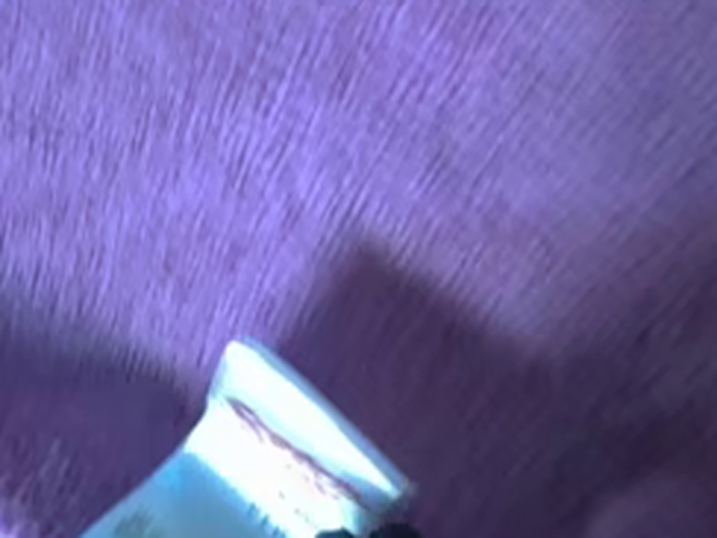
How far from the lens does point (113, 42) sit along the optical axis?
3.81 inches

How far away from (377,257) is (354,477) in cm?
2.3

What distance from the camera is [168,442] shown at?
11.0 cm

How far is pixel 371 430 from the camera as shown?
3.95 inches

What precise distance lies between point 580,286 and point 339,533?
0.032 metres

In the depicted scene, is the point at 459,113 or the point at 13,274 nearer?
the point at 459,113

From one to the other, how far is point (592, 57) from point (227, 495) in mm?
58

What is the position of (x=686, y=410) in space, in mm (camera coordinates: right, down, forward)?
(31, 13, 91)

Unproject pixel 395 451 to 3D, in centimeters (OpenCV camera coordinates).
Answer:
(0.4, 1.9, 10.0)

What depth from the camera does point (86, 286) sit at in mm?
108

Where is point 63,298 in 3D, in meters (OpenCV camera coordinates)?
(-0.034, 0.003, 0.109)

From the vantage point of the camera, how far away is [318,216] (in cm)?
9.7

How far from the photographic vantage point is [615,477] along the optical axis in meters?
0.095

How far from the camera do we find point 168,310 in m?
0.106

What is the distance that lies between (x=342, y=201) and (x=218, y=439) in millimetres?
30

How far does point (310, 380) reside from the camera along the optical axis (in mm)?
102

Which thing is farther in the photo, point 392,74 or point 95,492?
point 95,492

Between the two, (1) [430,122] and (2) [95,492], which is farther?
(2) [95,492]

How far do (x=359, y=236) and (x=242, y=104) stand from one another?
0.018 m

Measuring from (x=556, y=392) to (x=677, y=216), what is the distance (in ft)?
0.069

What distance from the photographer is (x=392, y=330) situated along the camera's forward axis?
98mm
